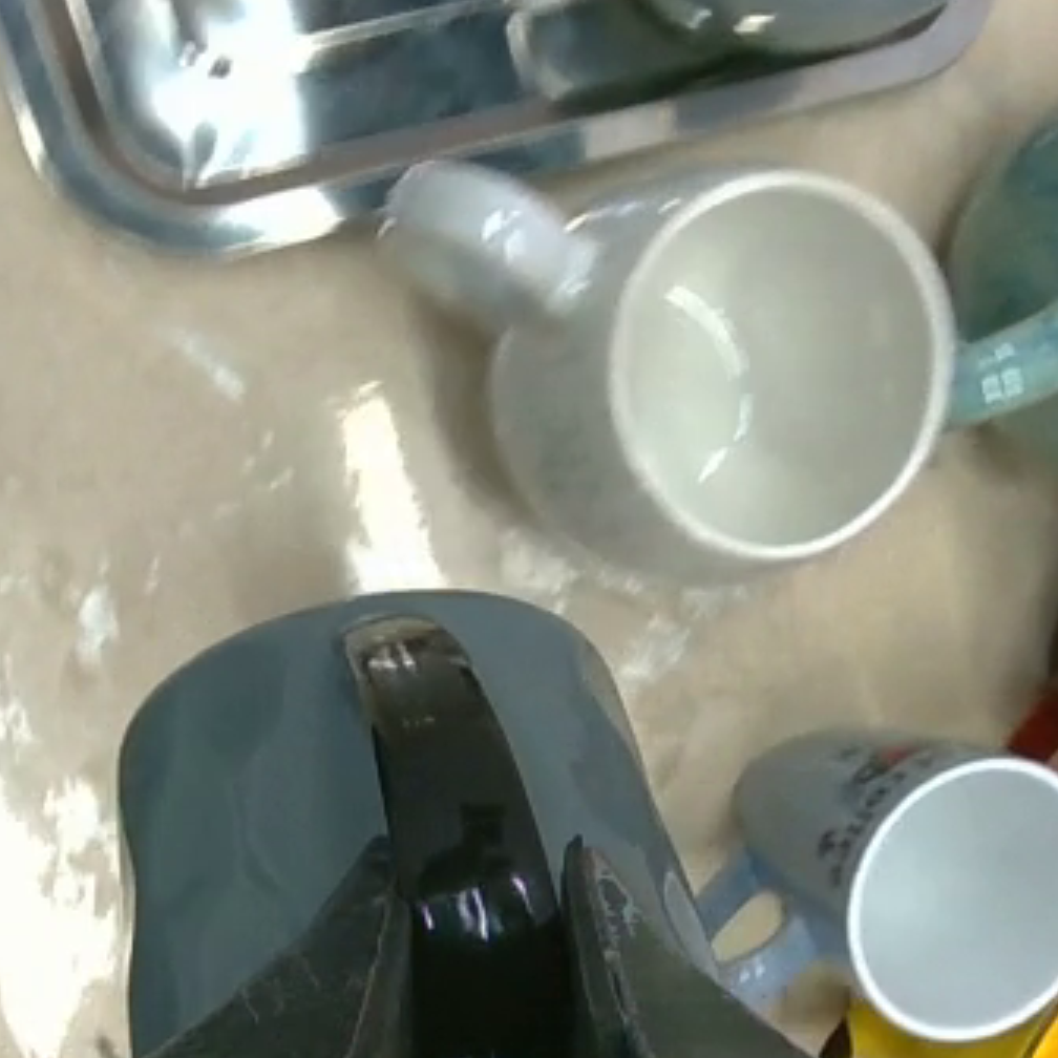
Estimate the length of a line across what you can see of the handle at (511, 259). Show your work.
True span ~ 4.3 cm
Edges: (393, 195), (578, 296)
Span in the image = sqrt((578 - 393)**2 + (296 - 195)**2) = 211 px
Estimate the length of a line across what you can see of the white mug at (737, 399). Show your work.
True span ~ 8.1 cm
Edges: (734, 575), (742, 172)
Span in the image = sqrt((742 - 734)**2 + (575 - 172)**2) = 403 px
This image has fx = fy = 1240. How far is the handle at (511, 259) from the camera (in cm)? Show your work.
Depth = focal length * true span / span in the image = 1240 * 4.3 / 211 = 25.3 cm
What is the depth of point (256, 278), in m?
0.31
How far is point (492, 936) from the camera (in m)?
0.12
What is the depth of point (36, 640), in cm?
30.8
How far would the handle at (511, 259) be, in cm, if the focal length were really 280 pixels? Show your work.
Depth = focal length * true span / span in the image = 280 * 4.3 / 211 = 5.7 cm
